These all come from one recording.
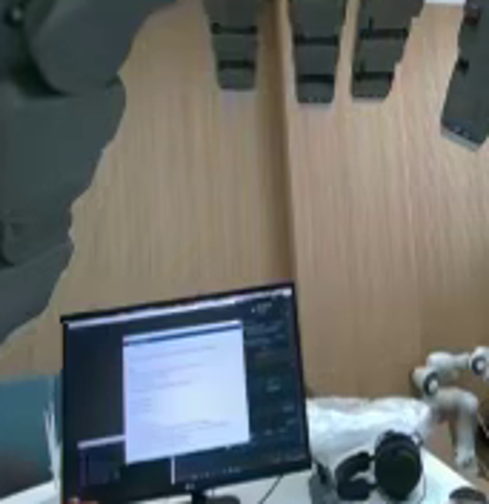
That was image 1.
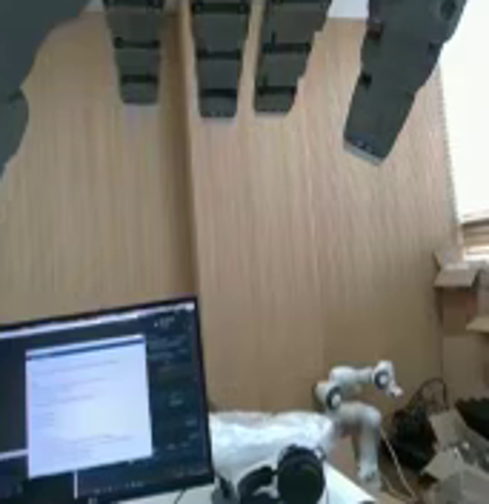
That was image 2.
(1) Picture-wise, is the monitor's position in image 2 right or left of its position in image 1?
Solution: left
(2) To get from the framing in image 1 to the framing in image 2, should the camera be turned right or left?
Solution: right
